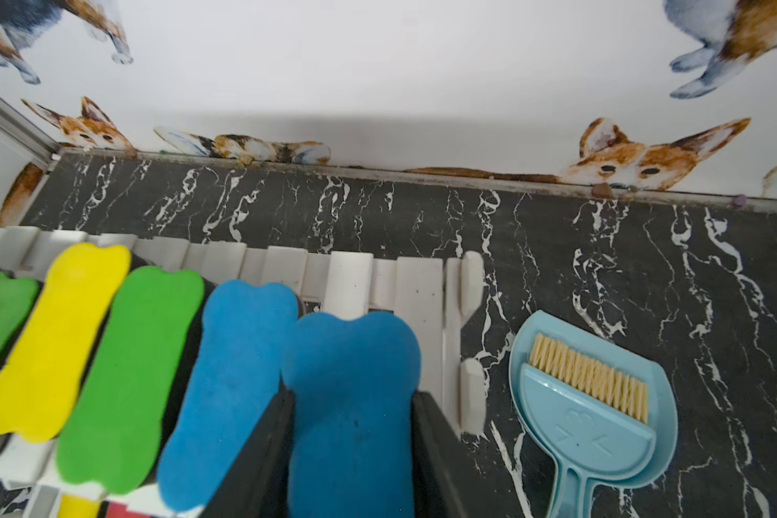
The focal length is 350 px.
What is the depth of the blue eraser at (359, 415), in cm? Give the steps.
Actual span: about 2.8 cm
Opposite edges: (295, 415), (410, 415)
Apparent span = 410 - 295 = 115 px
Depth = focal length * actual span / apparent span = 350 * 2.8 / 115 = 8.5 cm
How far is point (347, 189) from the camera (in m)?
0.513
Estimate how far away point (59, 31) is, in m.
0.444
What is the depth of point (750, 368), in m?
0.349
